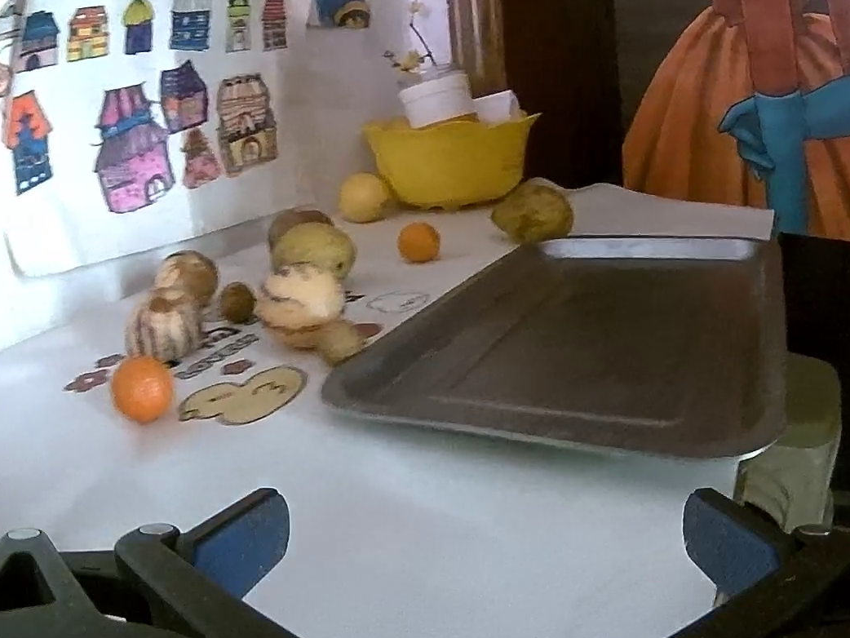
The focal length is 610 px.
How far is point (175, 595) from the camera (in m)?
0.066
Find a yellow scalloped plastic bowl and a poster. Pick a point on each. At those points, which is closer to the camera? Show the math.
Yellow scalloped plastic bowl: at (449, 166), depth: about 64.1 cm
Poster: at (794, 99), depth: about 76.5 cm
Comparison: 64.1 < 76.5
Closer: yellow scalloped plastic bowl
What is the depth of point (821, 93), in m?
0.741
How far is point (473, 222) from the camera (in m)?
0.628
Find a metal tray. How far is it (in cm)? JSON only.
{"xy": [652, 346], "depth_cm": 32.3}
